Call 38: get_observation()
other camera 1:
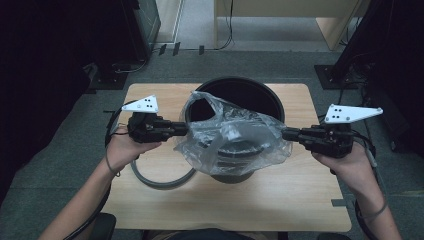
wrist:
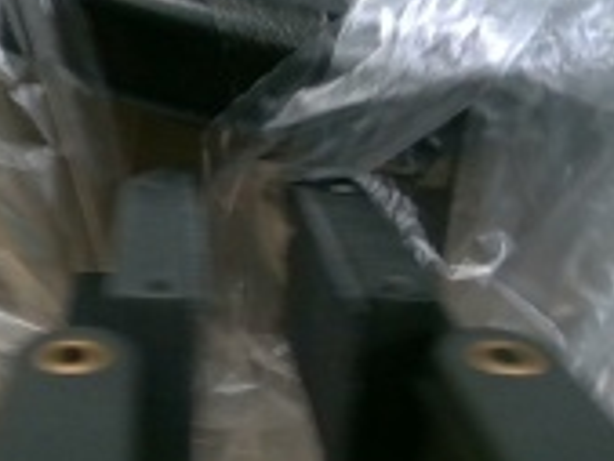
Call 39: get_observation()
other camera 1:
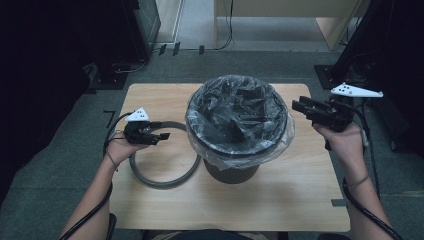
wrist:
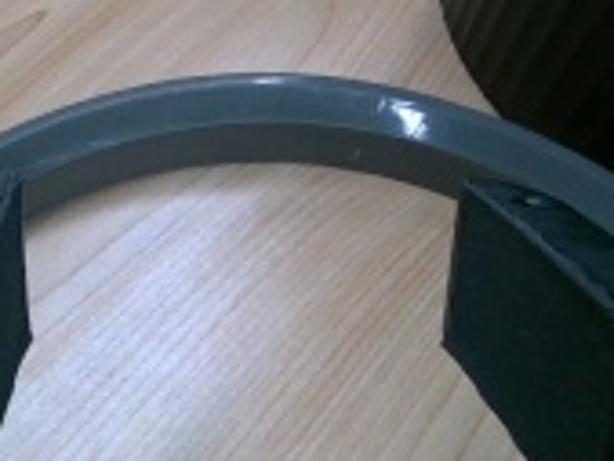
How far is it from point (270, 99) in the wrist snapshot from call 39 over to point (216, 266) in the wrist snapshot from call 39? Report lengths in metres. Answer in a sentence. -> Taking depth into account, point (270, 99) in the wrist snapshot from call 39 and point (216, 266) in the wrist snapshot from call 39 are 0.05 metres apart.
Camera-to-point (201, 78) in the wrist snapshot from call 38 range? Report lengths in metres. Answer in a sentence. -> The estimated depth of point (201, 78) in the wrist snapshot from call 38 from the camera is 0.10 metres.
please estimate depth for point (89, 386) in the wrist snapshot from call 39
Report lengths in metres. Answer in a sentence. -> The z-distance from the camera to point (89, 386) in the wrist snapshot from call 39 is 0.17 metres.
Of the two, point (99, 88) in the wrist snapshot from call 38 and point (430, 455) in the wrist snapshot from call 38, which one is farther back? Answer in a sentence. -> Given point (99, 88) in the wrist snapshot from call 38 and point (430, 455) in the wrist snapshot from call 38, the farther one from the lens is point (99, 88) in the wrist snapshot from call 38.
